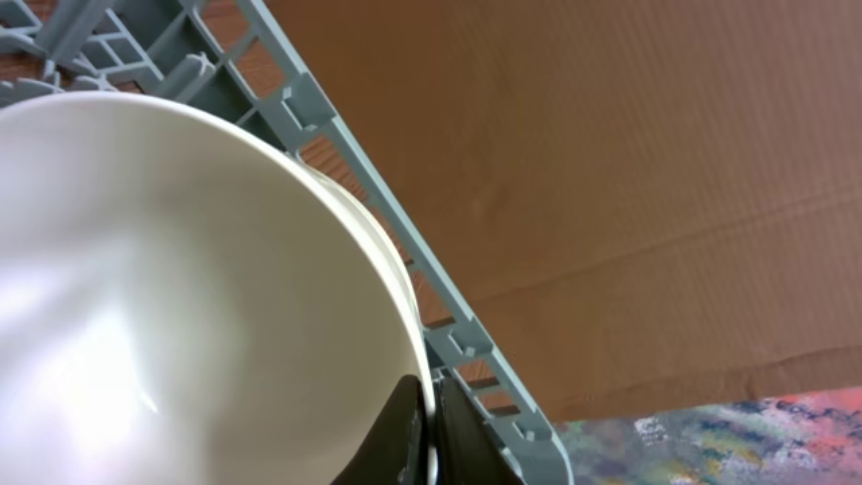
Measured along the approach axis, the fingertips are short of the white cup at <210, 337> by 4.1 centimetres.
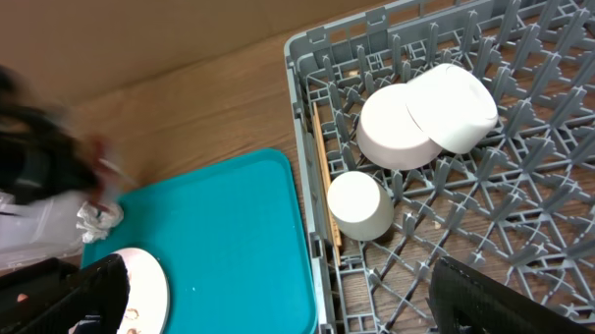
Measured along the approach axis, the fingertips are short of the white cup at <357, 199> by 21.7 centimetres.
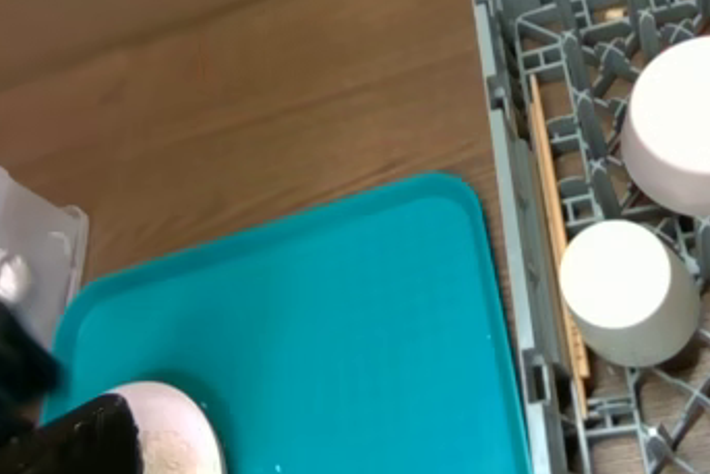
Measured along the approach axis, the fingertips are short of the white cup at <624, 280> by 21.7 centimetres.
